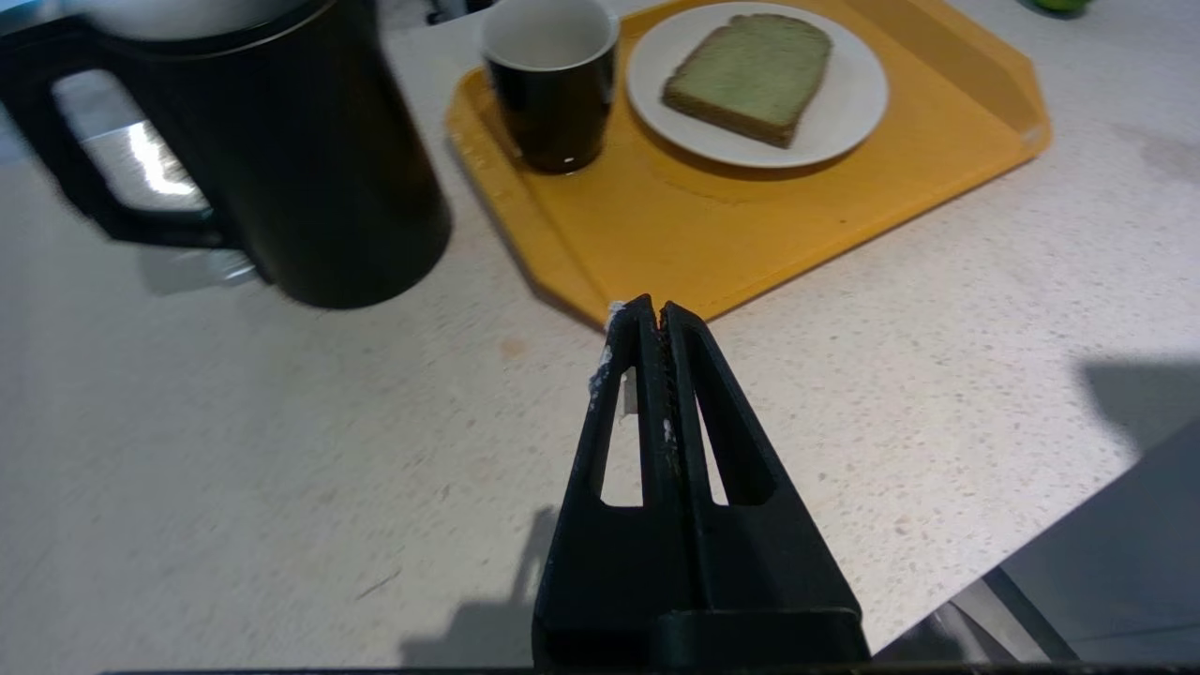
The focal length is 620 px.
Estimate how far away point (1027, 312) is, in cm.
39.0
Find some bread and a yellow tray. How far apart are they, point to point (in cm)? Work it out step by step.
Bread: at (743, 85), depth ≈ 46.2 cm
Yellow tray: at (672, 226), depth ≈ 41.9 cm
Offset in the image plane ≈ 12.9 cm
Depth offset = 46.2 − 41.9 = 4.3 cm
Straight-line distance = √(offset in the image plane² + depth offset²) = √(12.9² + 4.3²) = 13.6 cm
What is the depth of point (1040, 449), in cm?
34.3
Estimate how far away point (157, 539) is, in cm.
27.3
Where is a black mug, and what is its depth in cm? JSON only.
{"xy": [256, 78], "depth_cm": 26.6}
